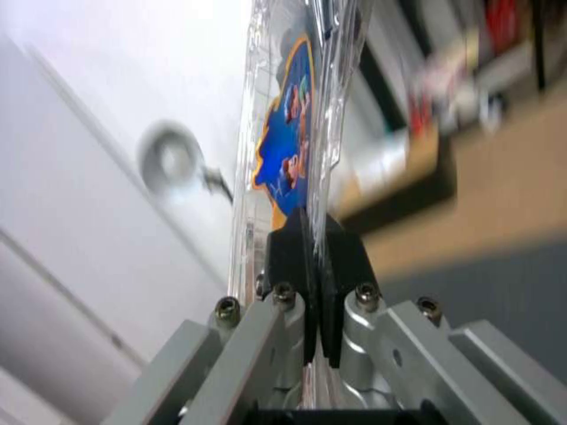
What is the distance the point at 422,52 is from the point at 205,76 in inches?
31.03

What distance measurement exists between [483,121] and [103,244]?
1.324m

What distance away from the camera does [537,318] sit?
0.997 ft

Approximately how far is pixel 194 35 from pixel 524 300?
0.764 m

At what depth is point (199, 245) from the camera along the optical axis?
131.8cm

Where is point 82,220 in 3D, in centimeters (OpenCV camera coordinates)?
(-81.8, 2.2, 114.6)

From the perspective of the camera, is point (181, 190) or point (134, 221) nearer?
point (181, 190)

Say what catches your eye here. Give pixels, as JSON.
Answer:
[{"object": "takeout container", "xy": [283, 100]}]

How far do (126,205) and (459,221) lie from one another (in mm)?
1201

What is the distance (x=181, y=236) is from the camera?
1.292 metres

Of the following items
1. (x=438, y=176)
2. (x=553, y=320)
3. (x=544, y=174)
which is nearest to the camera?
(x=553, y=320)

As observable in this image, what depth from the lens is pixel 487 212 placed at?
42.2cm

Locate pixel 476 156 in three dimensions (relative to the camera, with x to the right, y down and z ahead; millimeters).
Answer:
(335, -75, 502)

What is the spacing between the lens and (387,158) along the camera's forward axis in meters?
0.545

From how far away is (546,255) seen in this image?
332mm

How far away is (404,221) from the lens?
0.546 m

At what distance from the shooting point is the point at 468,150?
52.7 cm
